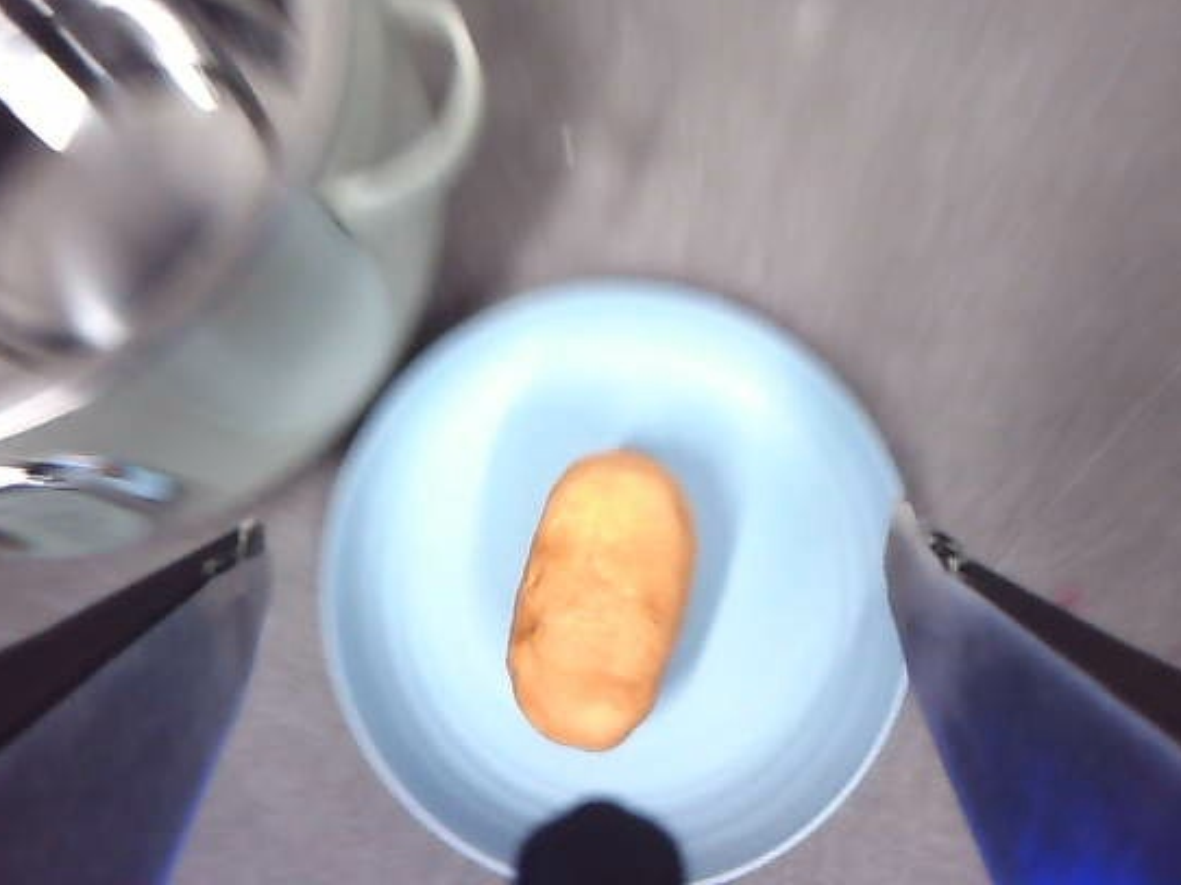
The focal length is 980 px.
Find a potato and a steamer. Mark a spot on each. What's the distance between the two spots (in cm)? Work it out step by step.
Potato: pixel (602, 593), depth ~ 29.8 cm
Steamer: pixel (306, 341), depth ~ 30.0 cm
Offset across the image ~ 11.9 cm
Depth offset = 30.0 - 29.8 = 0.2 cm
Straight-line distance = sqrt(offset across the image**2 + depth offset**2) = sqrt(11.9**2 + 0.2**2) = 11.9 cm
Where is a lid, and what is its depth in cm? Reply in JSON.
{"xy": [66, 147], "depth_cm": 40.3}
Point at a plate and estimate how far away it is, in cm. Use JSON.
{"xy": [805, 493], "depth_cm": 35.5}
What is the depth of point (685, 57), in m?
0.42
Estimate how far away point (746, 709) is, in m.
0.34
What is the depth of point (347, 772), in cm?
34.1
